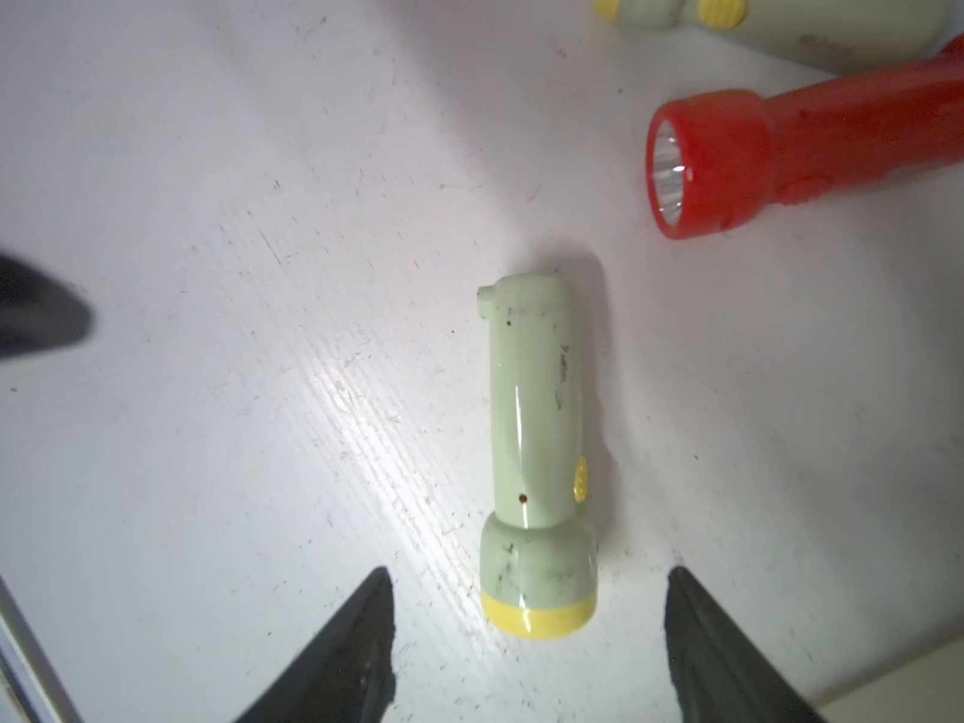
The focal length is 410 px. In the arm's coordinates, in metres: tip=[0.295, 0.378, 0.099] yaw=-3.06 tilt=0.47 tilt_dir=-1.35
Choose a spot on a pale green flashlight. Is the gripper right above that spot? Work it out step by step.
Pale green flashlight: pixel (538, 450)
Spot straight below the gripper: (543, 505)
Offset right in the image ~ -0.001 m
Offset up in the image ~ 0.019 m
Image right, in the arm's axes = (cos(yaw), sin(yaw)) = (cos(-3.06), sin(-3.06)) = (-0.997, -0.082)
Image up, in the arm's axes = (-sin(yaw), cos(yaw)) = (0.082, -0.997)
Move = offset right * image right + offset up * image up = -0.001 * (-0.997, -0.082) + 0.019 * (0.082, -0.997) = (0.003, -0.019) m
New position = tip + move = (0.295, 0.378) + (0.003, -0.019) = (0.298, 0.359) m
Distance to move = sqrt(0.003**2 + (-0.019)**2) = 0.019 m
Lined up (within 0.02 m)? 0.019 < 0.02, so yes
